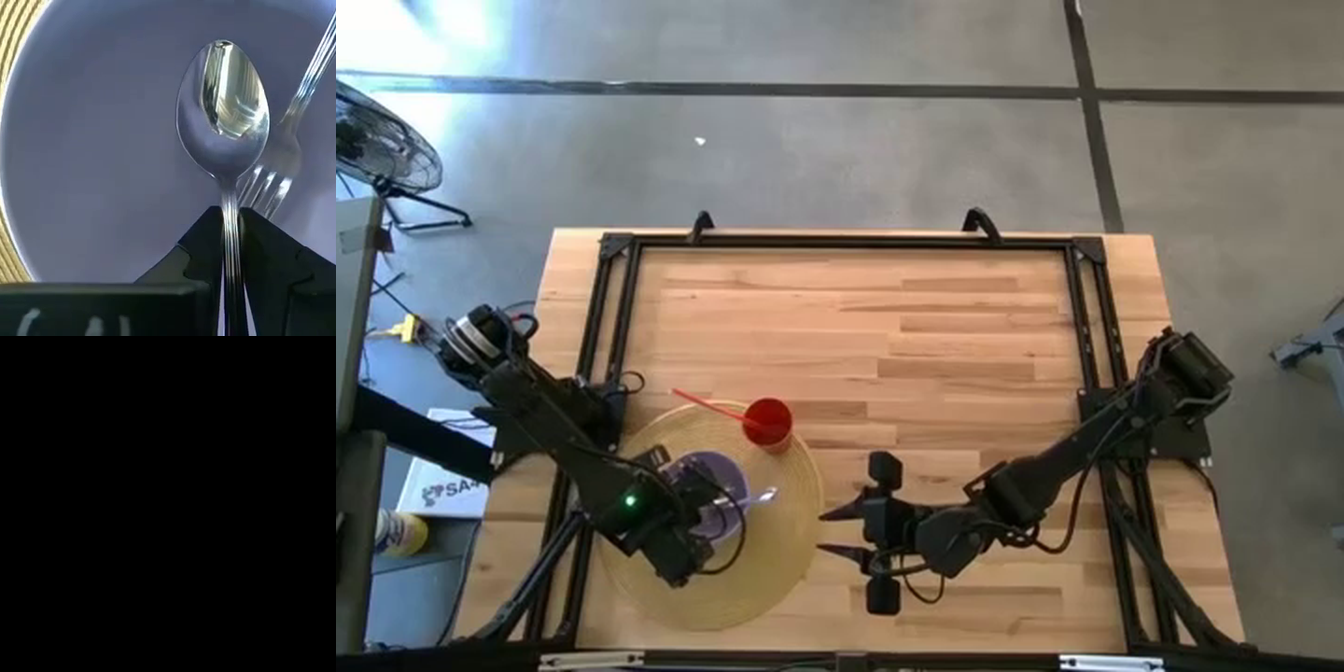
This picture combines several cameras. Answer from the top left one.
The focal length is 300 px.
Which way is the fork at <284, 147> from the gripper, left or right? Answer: Should be right.
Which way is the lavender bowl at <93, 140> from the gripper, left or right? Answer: Should be left.
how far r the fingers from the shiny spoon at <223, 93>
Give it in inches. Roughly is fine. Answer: Roughly 2 in.
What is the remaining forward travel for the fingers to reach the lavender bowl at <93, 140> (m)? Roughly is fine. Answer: 0.04 m along the approach axis.
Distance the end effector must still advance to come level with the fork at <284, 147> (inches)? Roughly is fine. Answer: The fork at <284, 147> is 2 in ahead.
